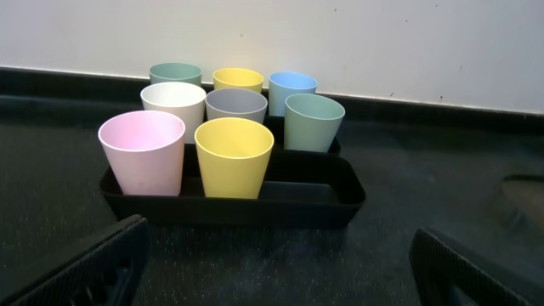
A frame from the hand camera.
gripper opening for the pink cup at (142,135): 0.067 m
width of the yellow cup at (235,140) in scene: 0.062 m
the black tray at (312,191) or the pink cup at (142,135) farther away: the black tray
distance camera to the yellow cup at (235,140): 0.291 m
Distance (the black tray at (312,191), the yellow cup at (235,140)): 0.120 m
